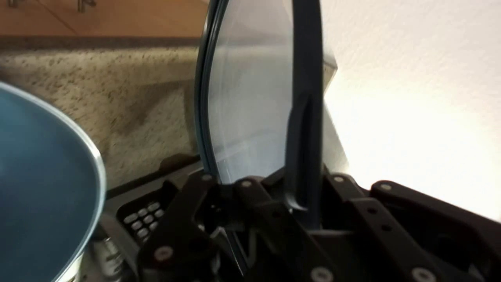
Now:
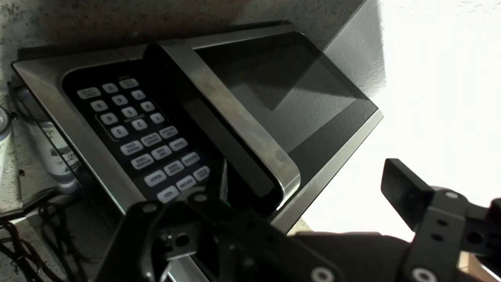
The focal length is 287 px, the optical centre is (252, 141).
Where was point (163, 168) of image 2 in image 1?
hidden
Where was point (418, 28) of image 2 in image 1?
[358, 123]
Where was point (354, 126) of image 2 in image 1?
hidden
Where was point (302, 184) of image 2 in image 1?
hidden
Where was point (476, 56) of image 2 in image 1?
[405, 138]
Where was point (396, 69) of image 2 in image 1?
[353, 153]
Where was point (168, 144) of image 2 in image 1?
hidden
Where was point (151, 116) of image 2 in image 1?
hidden
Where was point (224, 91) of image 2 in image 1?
hidden
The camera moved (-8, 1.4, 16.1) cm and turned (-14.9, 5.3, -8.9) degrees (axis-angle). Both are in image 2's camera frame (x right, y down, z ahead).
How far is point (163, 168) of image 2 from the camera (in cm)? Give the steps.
In image 1: hidden, so can't triangulate
Depth: about 23.6 cm
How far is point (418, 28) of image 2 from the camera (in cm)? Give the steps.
In image 1: (358, 123)
Lens distortion: small
Corrected for the turn = (358, 123) rotated by (14.9, -5.3, 8.9) degrees = (340, 62)
Parallax in x = 340 - 418 = -78 px
Pixels from centre = 340 - 252 = 88 px
Depth = (focal length * move right - pixels from centre * move ahead) / parallax = (287 * (-8) - 88 * 16.1) / (-78) = (-2296 - 1416.8) / (-78) = -3712.8 / (-78) = 47.6 cm
